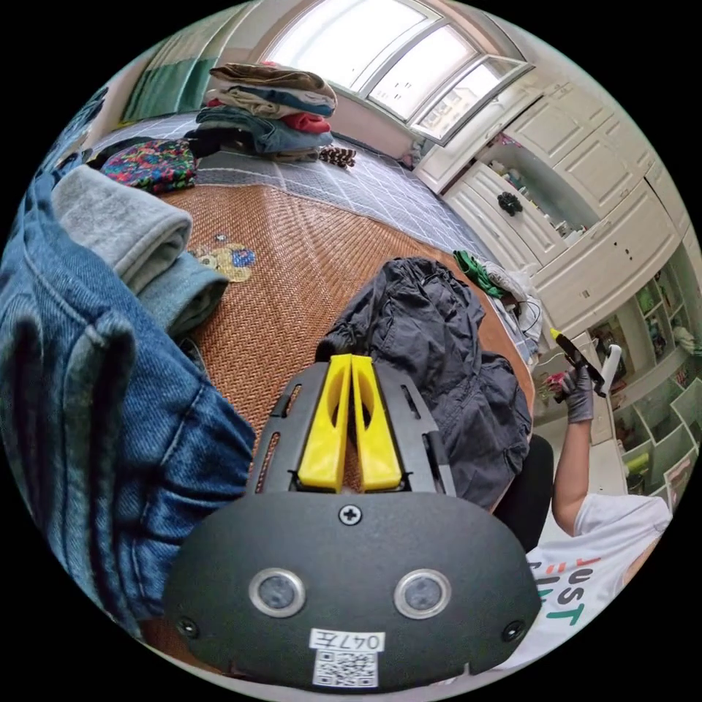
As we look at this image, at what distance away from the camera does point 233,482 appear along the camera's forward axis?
0.09m

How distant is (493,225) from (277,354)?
6.927ft

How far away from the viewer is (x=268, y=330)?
21.9 centimetres

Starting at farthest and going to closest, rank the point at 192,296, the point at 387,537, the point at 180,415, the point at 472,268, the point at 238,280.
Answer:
the point at 472,268 > the point at 238,280 > the point at 192,296 > the point at 180,415 > the point at 387,537

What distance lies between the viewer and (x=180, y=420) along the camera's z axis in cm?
7.5

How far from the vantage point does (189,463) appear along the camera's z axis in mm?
70

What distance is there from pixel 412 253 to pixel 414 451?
0.67 metres

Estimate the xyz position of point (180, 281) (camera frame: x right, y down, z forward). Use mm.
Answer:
(-146, -63, 131)

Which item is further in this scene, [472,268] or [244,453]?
[472,268]

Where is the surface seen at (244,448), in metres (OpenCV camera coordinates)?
(-0.064, 0.055, 0.105)

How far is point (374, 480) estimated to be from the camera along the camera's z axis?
0.06 meters

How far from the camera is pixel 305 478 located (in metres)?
0.06

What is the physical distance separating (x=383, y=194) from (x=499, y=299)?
0.88 meters

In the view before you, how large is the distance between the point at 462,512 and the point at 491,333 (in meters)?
0.82

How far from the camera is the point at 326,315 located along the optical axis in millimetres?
276

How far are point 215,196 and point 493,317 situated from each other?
1.08 metres

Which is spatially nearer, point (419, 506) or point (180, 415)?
point (419, 506)

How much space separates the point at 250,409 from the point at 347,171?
1.12m

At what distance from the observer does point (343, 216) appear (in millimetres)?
463

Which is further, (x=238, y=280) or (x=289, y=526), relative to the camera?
(x=238, y=280)

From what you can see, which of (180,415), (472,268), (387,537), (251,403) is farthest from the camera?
(472,268)

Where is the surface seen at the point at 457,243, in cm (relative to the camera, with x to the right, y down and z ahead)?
(70.6, -75.9, 116.1)

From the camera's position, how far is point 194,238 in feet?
0.72
